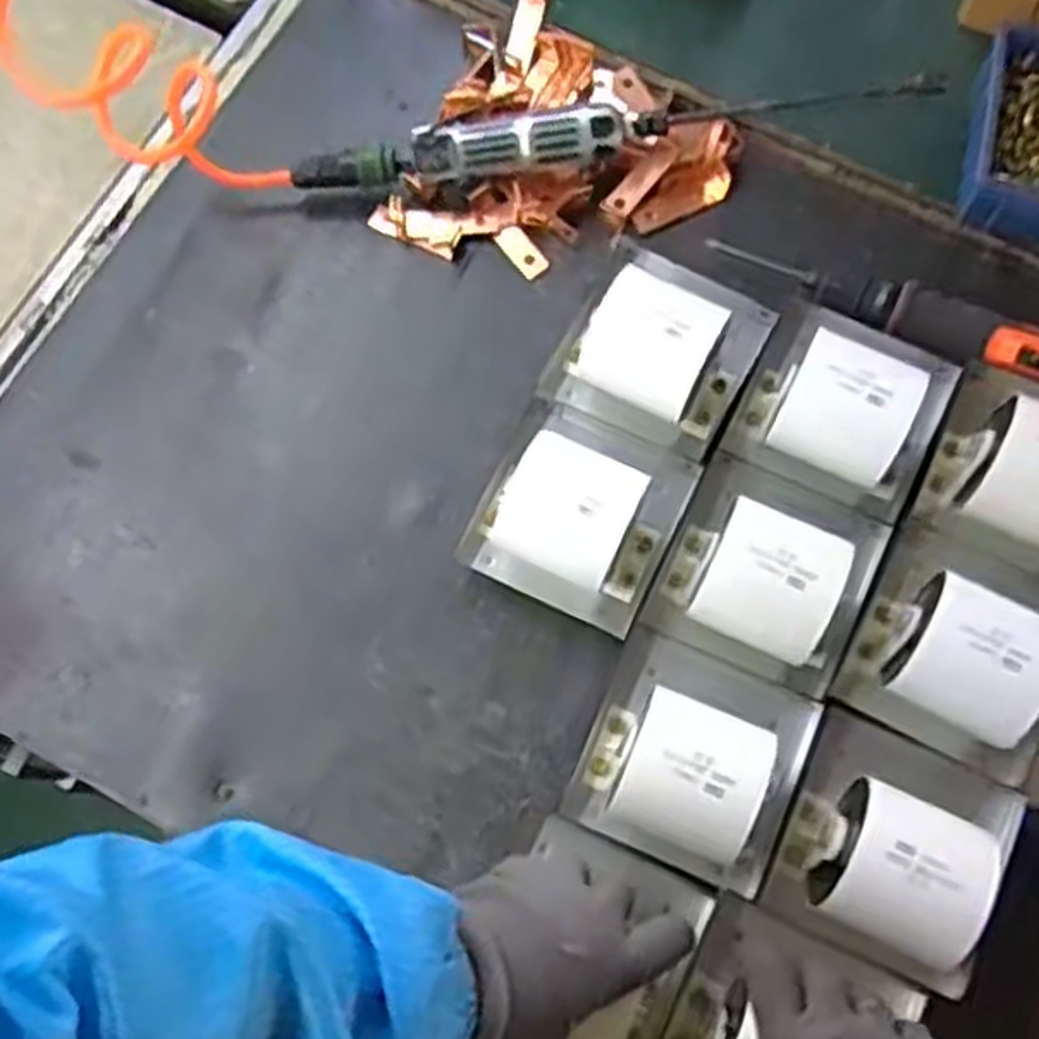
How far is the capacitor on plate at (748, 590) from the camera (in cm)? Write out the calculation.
Edge pixels: (677, 534), (860, 612)
Actual size ≈ 11.8 cm
Apparent size = √((860 − 677)² + (612 − 534)²) = 199 px
Focal length ≈ 1060 px
Depth = focal length × actual size ÷ apparent size = 1060 × 11.8 ÷ 199 = 62.9 cm
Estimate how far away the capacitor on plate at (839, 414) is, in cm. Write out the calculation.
Edge pixels: (754, 372), (927, 448)
Actual size ≈ 11.8 cm
Apparent size = √((927 − 754)² + (448 − 372)²) = 189 px
Depth = focal length × actual size ÷ apparent size = 1060 × 11.8 ÷ 189 = 66.2 cm
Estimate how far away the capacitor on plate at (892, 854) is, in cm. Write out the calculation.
Edge pixels: (791, 805), (993, 901)
Actual size ≈ 12.2 cm
Apparent size = √((993 − 791)² + (901 − 805)²) = 224 px
Depth = focal length × actual size ÷ apparent size = 1060 × 12.2 ÷ 224 = 57.7 cm
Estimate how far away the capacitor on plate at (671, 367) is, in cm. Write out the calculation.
Edge pixels: (579, 315), (737, 394)
Actual size ≈ 11.3 cm
Apparent size = √((737 − 579)² + (394 − 315)²) = 177 px
Depth = focal length × actual size ÷ apparent size = 1060 × 11.3 ÷ 177 = 67.7 cm
